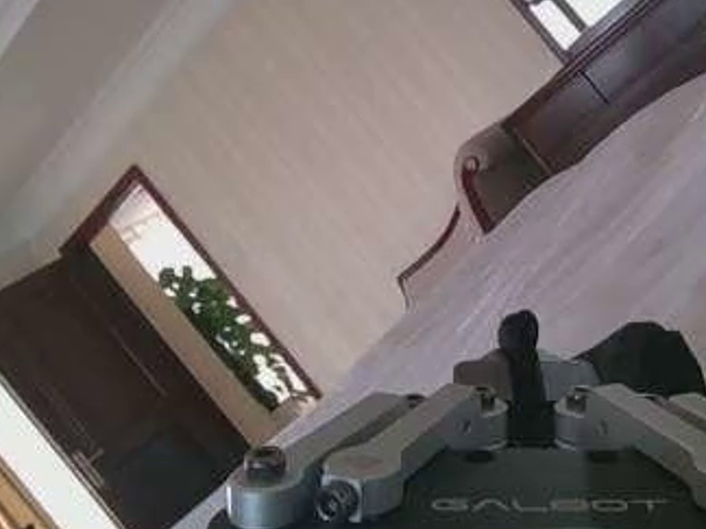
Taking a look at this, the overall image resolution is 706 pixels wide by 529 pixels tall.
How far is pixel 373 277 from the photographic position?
4529 millimetres

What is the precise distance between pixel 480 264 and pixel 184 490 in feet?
13.801

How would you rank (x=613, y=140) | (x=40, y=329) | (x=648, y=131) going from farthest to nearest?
(x=40, y=329) > (x=613, y=140) > (x=648, y=131)

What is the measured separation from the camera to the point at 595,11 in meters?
3.454

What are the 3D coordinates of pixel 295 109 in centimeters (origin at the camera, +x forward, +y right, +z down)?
(439.3, -28.5, -79.2)

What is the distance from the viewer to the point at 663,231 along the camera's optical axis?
54.5 centimetres

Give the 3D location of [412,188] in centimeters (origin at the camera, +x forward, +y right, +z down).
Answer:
(422.6, 30.3, -37.8)

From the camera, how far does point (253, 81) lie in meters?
4.457

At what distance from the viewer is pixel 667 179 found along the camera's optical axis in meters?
0.685

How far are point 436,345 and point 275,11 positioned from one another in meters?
3.635

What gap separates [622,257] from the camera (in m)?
0.572

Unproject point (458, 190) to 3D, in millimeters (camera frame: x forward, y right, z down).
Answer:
(3295, 414, -288)

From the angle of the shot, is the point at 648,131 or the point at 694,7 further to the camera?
the point at 694,7

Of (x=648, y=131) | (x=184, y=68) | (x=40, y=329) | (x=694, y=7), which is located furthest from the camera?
(x=40, y=329)

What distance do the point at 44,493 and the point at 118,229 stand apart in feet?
5.047

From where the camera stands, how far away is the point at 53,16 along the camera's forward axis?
149.67 inches

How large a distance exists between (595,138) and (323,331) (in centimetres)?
212.1

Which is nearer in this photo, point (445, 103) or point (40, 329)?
point (445, 103)

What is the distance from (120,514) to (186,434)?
61.0 centimetres

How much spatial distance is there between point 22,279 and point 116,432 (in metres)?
1.035

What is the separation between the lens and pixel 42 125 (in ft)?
15.496

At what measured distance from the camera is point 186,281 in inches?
216.94
